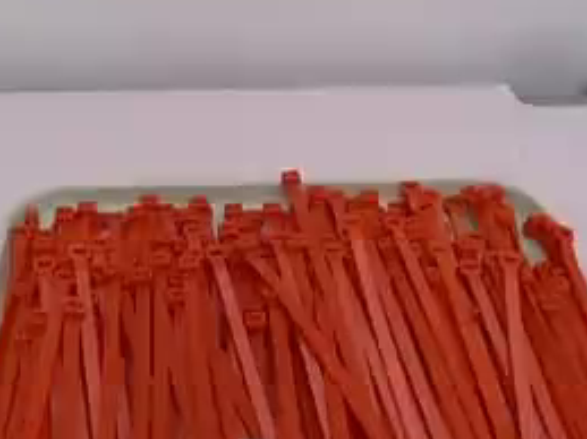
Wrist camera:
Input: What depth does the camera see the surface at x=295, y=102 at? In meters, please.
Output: About 0.552 m from the camera.
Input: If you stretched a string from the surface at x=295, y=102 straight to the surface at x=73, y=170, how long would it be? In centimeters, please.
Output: It comes to 15.2 cm.
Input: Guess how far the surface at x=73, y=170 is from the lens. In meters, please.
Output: Maybe 0.471 m.
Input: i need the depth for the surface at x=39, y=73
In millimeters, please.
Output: It's 563 mm away.
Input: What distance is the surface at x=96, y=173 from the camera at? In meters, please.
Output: Its depth is about 0.473 m.
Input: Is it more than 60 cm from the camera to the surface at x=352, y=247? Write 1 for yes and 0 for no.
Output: 0
